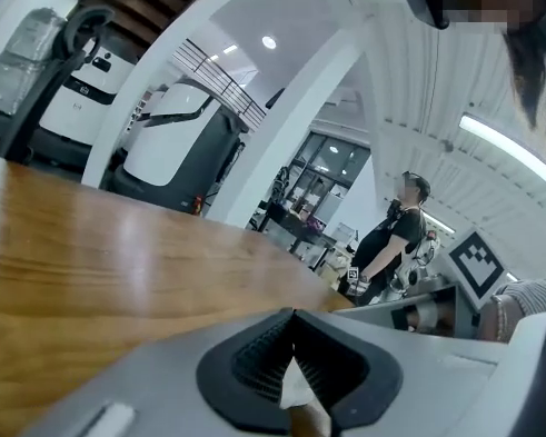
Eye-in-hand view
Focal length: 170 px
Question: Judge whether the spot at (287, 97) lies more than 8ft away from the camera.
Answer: no

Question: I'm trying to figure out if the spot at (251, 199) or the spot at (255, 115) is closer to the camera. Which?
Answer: the spot at (251, 199)

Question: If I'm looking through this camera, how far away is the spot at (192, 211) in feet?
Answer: 4.4ft

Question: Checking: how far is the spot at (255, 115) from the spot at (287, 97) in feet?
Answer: 19.5ft

